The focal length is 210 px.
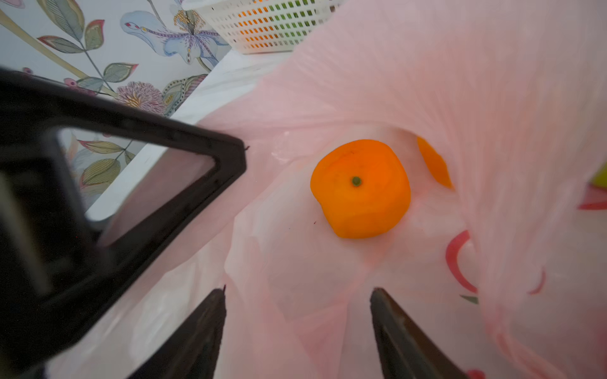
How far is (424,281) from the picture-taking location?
15.0 centimetres

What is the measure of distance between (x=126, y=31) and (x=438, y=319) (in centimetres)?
56.9

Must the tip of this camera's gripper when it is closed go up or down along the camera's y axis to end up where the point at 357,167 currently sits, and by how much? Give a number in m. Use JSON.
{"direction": "up", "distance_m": 0.061}

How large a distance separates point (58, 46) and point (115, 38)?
7.9cm

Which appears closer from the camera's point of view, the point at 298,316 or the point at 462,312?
the point at 462,312

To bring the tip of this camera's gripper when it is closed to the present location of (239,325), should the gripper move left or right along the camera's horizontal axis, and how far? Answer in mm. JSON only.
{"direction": "left", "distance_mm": 50}

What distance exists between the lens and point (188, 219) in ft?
0.287

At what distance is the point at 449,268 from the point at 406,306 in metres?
0.039

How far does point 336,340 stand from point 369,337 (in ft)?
0.079

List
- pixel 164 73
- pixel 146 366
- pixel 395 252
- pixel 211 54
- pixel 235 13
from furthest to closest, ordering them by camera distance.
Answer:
pixel 211 54
pixel 164 73
pixel 235 13
pixel 395 252
pixel 146 366

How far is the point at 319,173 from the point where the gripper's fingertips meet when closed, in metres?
0.101

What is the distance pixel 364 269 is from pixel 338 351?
57 millimetres

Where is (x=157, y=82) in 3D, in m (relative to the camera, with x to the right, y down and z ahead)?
(-0.288, -0.192, 0.440)

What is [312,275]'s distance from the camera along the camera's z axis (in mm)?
182

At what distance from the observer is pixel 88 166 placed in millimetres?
405

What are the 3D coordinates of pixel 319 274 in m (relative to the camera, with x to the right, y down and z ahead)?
(0.019, 0.073, 0.180)

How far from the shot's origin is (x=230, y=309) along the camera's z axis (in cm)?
19.4

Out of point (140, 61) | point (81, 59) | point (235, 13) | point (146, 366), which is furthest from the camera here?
point (140, 61)

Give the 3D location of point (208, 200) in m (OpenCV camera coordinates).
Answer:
(-0.038, 0.007, 0.092)

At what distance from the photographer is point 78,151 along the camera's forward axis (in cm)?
38.9

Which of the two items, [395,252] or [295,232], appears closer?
[395,252]

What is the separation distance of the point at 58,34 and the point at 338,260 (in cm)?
50.4

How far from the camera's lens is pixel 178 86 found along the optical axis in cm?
46.8

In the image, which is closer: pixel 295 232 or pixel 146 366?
pixel 146 366

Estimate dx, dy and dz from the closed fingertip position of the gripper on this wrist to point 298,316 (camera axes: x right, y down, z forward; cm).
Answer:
(0.1, 5.1, 7.7)

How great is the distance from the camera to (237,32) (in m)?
0.358

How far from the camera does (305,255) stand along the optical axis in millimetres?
192
